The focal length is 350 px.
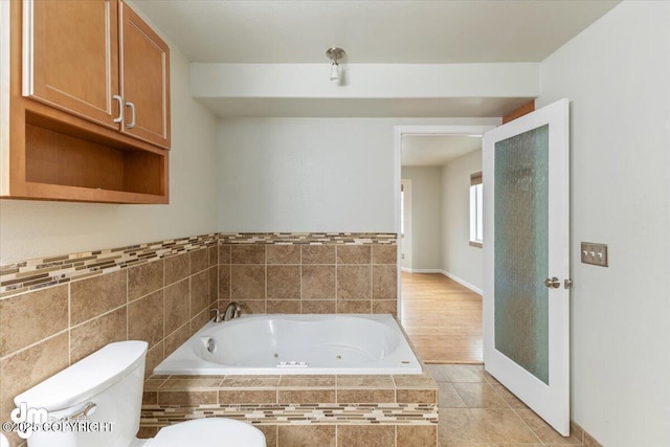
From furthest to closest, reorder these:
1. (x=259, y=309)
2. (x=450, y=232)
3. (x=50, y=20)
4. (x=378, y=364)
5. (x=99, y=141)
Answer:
(x=450, y=232), (x=259, y=309), (x=378, y=364), (x=99, y=141), (x=50, y=20)

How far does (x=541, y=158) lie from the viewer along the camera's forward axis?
226cm

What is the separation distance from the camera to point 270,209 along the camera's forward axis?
2.97 m

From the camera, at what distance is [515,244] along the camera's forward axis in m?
2.54

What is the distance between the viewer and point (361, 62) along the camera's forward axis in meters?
2.44

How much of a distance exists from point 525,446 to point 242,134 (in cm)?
294

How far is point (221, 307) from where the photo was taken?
2.95 m

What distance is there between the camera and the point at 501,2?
1.77 meters

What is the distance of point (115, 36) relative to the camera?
128 centimetres

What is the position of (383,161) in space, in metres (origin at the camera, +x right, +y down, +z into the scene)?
(0.41, -0.53, 2.98)

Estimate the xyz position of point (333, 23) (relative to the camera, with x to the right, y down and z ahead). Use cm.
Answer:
(-1, -111, 194)

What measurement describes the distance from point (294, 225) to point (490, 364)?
198 centimetres

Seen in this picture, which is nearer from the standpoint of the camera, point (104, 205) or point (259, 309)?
point (104, 205)

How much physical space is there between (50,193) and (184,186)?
1.36 meters

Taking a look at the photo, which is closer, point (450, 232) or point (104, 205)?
point (104, 205)

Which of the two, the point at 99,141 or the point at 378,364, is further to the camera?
the point at 378,364

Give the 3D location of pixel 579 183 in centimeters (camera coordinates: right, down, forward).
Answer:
(145, -24, 207)

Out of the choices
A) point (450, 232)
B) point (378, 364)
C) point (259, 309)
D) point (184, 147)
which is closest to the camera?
point (378, 364)

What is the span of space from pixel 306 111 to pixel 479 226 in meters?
4.41

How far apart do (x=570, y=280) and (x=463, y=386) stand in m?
1.18

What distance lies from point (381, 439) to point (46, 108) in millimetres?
1862

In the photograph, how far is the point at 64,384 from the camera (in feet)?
3.80

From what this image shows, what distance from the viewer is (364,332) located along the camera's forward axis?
2748 mm
